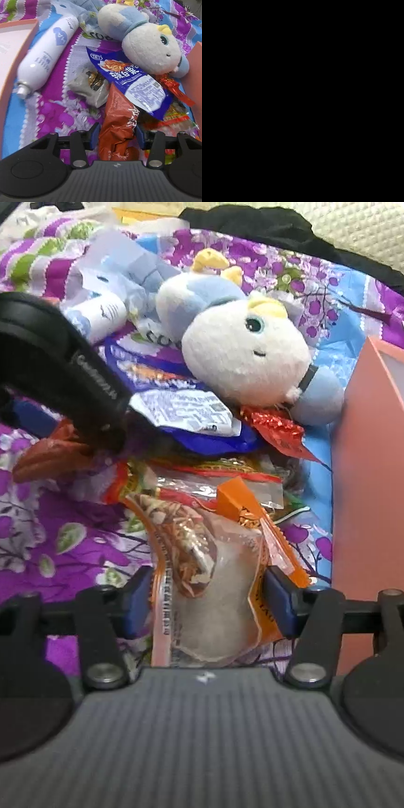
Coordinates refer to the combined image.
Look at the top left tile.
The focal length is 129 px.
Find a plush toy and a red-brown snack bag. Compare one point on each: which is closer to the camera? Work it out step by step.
Plush toy: pixel (145, 44), depth ≈ 23.0 cm
Red-brown snack bag: pixel (118, 125), depth ≈ 14.1 cm
Compare the depths: 14.1 < 23.0
Closer to the camera: red-brown snack bag
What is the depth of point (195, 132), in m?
0.245
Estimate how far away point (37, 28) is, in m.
0.267
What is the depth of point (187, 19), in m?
0.492
